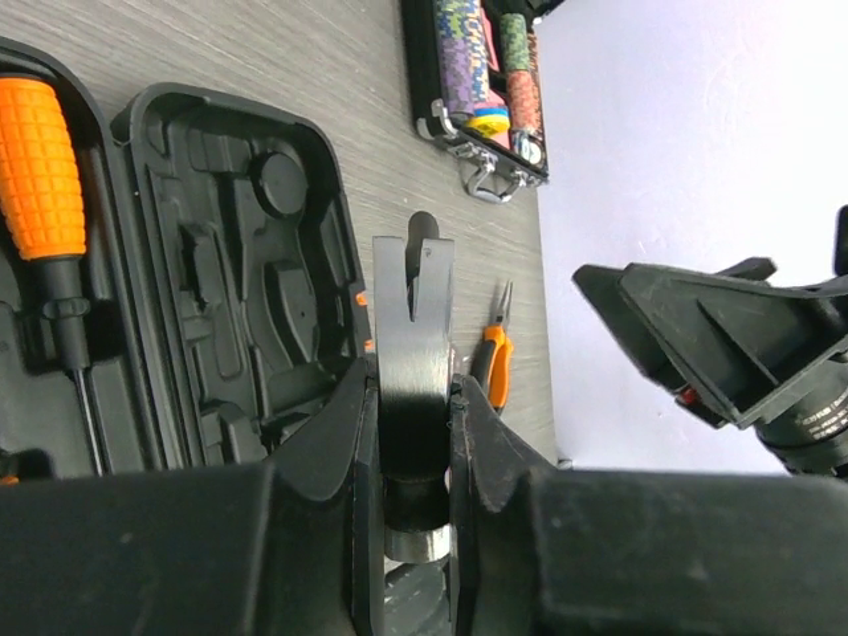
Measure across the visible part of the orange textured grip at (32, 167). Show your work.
Real size ~ 6.2 cm
Opposite edges: (12, 78), (52, 256)
Apparent size = sqrt((52 - 12)**2 + (256 - 78)**2) = 182 px
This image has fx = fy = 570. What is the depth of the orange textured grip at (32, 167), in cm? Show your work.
Depth = focal length * real size / apparent size = 570 * 6.2 / 182 = 19.4 cm
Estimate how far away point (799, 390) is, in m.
0.245
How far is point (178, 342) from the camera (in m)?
0.243
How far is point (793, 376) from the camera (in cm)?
24.1
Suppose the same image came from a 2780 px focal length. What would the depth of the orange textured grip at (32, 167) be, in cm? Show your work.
Depth = focal length * real size / apparent size = 2780 * 6.2 / 182 = 94.7 cm
